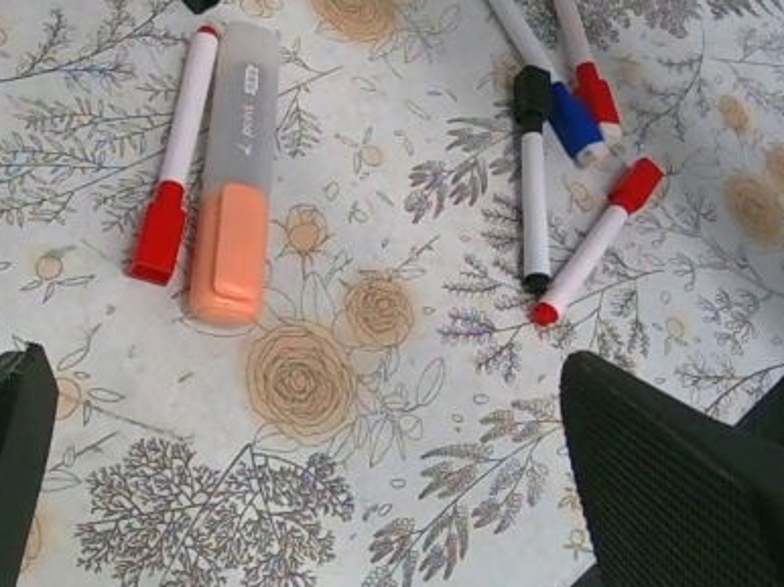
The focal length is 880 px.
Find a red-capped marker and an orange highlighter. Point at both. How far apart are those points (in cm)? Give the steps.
Red-capped marker: at (636, 189), depth ≈ 37.6 cm
Orange highlighter: at (230, 252), depth ≈ 28.1 cm
Offset in the image plane ≈ 16.8 cm
Depth offset = 37.6 - 28.1 = 9.5 cm
Total distance = sqrt(offset in the image plane^2 + depth offset^2) = sqrt(16.8^2 + 9.5^2) = 19.3 cm
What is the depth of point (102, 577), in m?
0.242
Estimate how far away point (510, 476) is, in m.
0.305
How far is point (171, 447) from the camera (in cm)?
26.4
